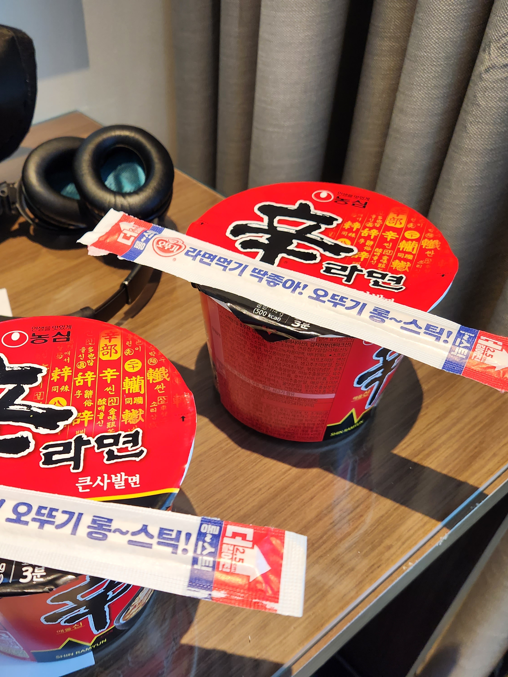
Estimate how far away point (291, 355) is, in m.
0.31
